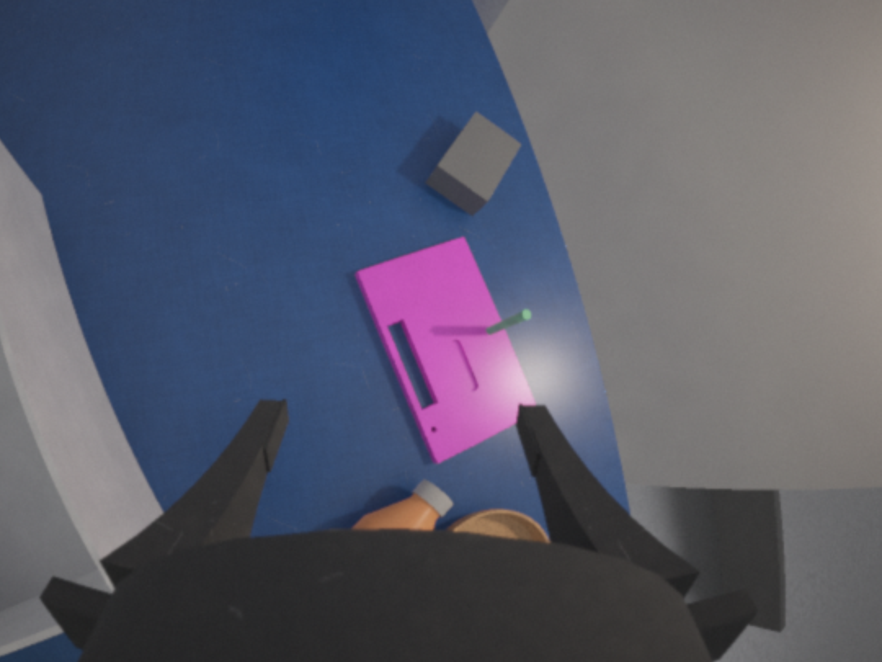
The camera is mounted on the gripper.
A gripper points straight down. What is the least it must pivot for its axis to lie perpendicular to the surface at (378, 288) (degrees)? 0°
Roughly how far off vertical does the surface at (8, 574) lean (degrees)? 90°
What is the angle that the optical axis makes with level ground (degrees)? 66°
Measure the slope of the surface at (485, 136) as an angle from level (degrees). 0°
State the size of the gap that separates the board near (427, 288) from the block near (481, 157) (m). 0.030 meters
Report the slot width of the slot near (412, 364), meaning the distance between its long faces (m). 0.016 meters
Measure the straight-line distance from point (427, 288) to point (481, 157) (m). 0.135 meters
